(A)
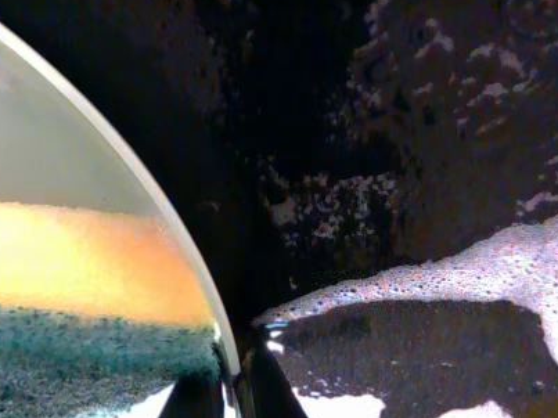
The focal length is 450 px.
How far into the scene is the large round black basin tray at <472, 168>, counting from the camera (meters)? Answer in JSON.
{"answer_m": 0.087}
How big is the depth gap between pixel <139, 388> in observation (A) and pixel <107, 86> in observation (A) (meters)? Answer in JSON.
{"answer_m": 0.023}
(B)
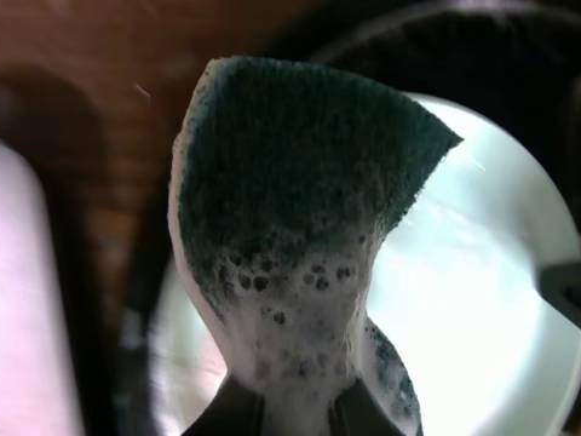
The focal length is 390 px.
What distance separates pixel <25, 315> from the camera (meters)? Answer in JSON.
{"answer_m": 0.128}
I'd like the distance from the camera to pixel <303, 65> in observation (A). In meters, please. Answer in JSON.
{"answer_m": 0.078}
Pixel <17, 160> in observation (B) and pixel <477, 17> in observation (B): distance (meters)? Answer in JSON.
{"answer_m": 0.195}
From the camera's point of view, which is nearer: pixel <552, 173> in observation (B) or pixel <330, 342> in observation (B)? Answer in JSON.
{"answer": "pixel <330, 342> in observation (B)"}
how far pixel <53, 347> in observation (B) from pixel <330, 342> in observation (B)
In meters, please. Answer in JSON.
{"answer_m": 0.101}
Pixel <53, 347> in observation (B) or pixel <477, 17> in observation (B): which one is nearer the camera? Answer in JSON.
{"answer": "pixel <53, 347> in observation (B)"}
